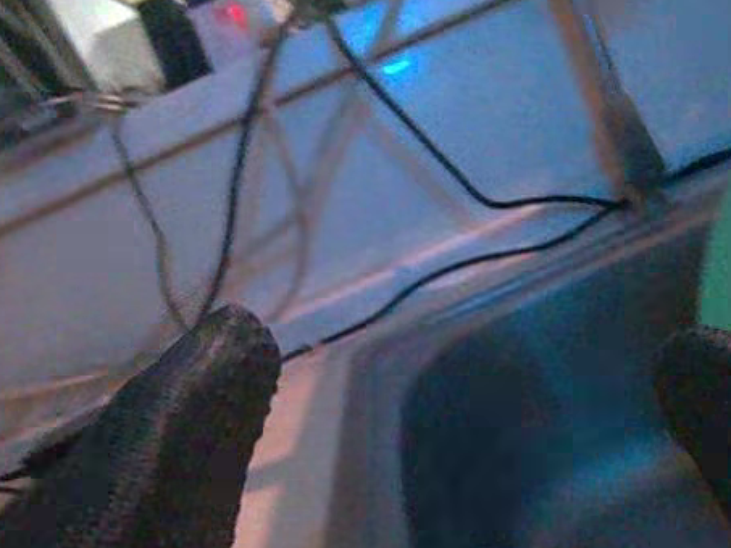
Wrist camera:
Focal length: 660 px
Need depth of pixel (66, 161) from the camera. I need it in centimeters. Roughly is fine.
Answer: about 54 cm
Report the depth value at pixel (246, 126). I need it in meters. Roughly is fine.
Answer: about 0.52 m
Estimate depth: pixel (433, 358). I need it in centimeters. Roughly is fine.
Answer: about 45 cm
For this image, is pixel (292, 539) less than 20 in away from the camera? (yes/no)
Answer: yes
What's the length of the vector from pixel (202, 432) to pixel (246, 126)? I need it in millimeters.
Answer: about 472 mm
